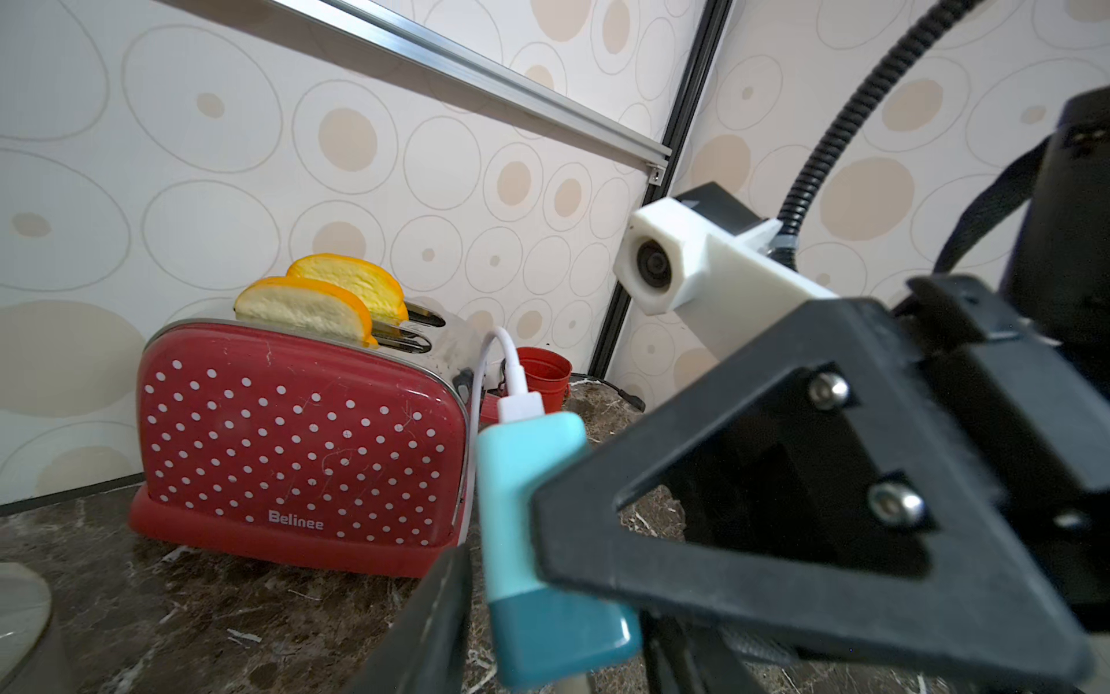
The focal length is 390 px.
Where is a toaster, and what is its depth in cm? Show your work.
Location: (302, 437)
Opposite edges: (297, 565), (310, 334)
Apparent size = √((310 − 297)² + (565 − 334)²) = 231 px
Physical size ≈ 18.7 cm
Distance = focal length × physical size ÷ apparent size = 390 × 18.7 ÷ 231 = 31.6 cm
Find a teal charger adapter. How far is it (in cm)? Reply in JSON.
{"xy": [561, 632], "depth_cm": 6.8}
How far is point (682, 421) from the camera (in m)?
0.079
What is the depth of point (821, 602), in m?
0.062
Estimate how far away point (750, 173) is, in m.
0.646
